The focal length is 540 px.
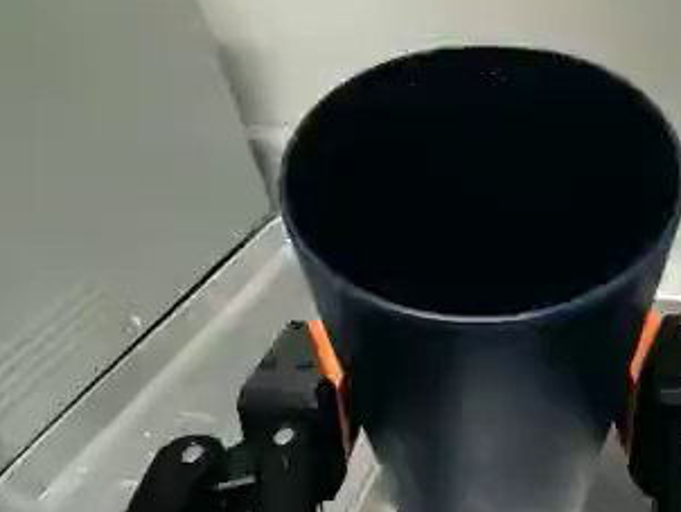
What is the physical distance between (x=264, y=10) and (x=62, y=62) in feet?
0.642

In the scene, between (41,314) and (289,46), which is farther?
(289,46)

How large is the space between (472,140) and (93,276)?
0.362m

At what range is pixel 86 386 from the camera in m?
0.458

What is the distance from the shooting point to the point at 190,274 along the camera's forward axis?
516 millimetres

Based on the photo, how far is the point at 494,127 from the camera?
5.67 inches

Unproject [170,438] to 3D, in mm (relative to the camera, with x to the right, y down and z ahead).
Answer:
(-115, 128, 445)

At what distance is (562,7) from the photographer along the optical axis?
373 mm

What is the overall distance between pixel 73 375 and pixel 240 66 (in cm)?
31.3

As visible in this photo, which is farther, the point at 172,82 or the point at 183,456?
the point at 172,82

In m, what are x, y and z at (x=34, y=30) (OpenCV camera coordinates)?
(-0.181, -0.139, 0.371)

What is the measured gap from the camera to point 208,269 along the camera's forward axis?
53.2 centimetres

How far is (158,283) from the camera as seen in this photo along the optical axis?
19.37 inches

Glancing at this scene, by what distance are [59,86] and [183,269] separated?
0.175m

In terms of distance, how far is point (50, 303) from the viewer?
16.69 inches

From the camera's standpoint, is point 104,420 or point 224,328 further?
point 224,328

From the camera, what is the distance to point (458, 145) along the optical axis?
0.152m
